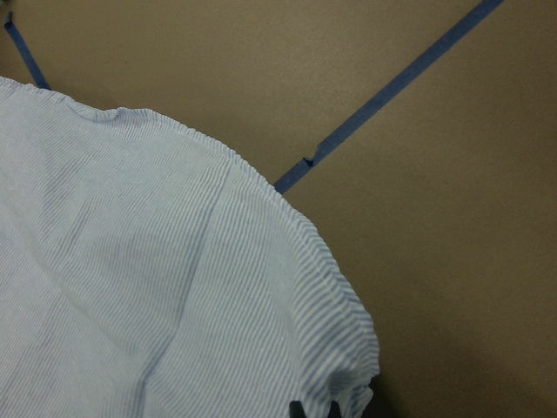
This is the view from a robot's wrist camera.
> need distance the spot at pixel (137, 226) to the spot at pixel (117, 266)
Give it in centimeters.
2.8
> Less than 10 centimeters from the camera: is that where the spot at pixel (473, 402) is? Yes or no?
no
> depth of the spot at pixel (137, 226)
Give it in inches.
9.9
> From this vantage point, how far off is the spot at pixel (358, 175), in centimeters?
24.7
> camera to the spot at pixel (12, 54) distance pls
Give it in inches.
15.7
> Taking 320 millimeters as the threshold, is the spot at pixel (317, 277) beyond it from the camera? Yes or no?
no
